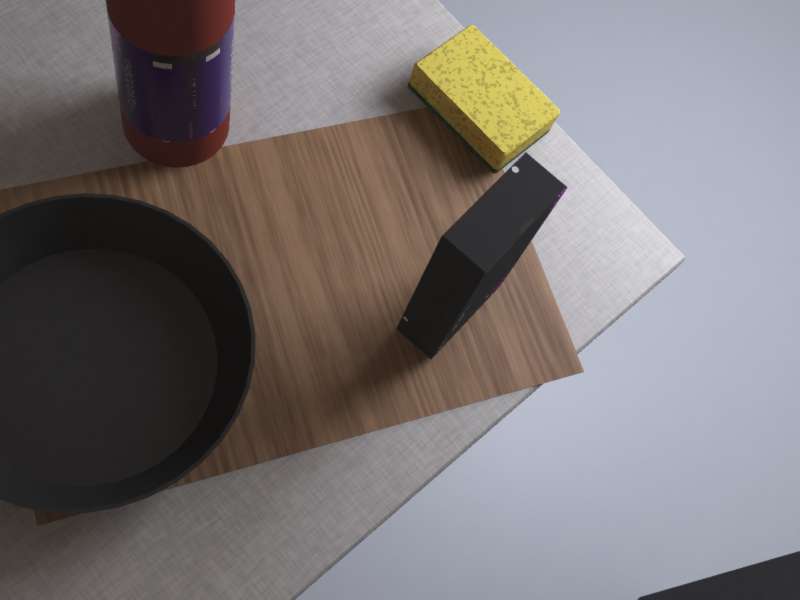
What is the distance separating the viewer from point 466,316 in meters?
0.794

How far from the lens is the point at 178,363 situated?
0.779 meters

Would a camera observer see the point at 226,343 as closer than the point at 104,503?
No

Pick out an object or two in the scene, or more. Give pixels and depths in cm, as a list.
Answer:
- sponge (482, 98): 88.2 cm

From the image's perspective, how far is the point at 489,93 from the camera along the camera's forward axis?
886 mm

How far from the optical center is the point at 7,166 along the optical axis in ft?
2.691

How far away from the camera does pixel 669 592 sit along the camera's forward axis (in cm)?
133.3

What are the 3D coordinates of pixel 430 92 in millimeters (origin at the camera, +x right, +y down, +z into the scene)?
(26, -179, 890)

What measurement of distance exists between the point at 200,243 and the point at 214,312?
0.054 m

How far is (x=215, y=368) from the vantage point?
30.81 inches

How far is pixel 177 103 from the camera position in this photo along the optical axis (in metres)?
0.758

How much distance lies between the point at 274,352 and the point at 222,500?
0.120m

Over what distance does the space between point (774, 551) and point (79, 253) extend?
1138 millimetres

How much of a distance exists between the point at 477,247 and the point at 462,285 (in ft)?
0.121

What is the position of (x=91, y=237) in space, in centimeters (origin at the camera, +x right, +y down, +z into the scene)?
(-23.8, -4.8, 79.5)

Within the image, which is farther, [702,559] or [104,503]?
[702,559]

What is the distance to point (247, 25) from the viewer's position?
35.84 inches

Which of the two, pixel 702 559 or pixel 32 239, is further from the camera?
pixel 702 559
